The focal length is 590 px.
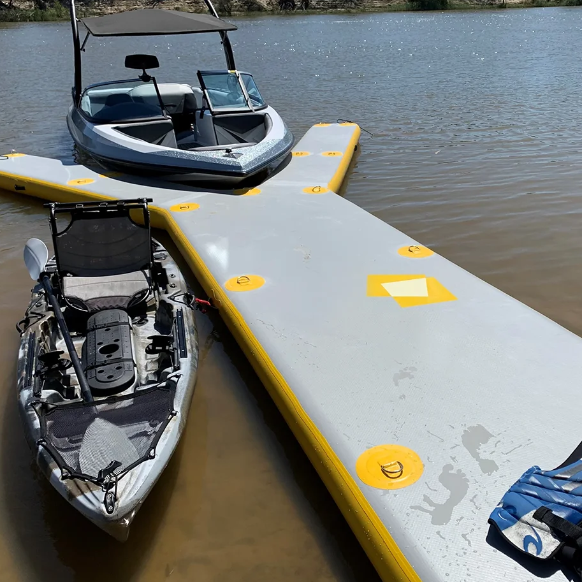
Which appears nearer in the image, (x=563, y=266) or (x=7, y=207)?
(x=563, y=266)

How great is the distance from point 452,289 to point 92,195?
4140mm

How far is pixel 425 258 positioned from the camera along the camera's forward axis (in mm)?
4581

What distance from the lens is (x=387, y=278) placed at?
4.29 metres

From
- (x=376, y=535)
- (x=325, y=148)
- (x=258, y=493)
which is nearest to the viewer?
(x=376, y=535)

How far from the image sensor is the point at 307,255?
15.7 feet

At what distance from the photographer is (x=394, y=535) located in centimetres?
235

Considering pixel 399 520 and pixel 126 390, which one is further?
pixel 126 390

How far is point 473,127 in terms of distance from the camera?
373 inches

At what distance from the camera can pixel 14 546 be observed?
2748mm

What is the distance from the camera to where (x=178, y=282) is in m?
4.17

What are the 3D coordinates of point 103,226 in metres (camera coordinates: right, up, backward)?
(-1.35, 0.46, -4.25)

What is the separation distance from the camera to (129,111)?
7.28 m

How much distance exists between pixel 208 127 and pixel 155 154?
3.96 feet

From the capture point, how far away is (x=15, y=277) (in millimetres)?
5250

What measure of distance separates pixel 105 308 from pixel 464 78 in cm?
1226

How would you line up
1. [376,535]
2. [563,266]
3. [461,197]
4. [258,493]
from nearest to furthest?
1. [376,535]
2. [258,493]
3. [563,266]
4. [461,197]

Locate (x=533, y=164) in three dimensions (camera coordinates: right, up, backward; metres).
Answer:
(3.11, 1.62, -7.62)

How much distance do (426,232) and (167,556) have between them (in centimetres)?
408

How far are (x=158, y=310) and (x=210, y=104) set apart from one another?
4372 mm

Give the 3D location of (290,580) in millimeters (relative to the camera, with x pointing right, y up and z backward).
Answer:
(-3, -1239, -2559)

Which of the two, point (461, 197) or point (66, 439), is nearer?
point (66, 439)

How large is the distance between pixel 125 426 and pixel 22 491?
74cm
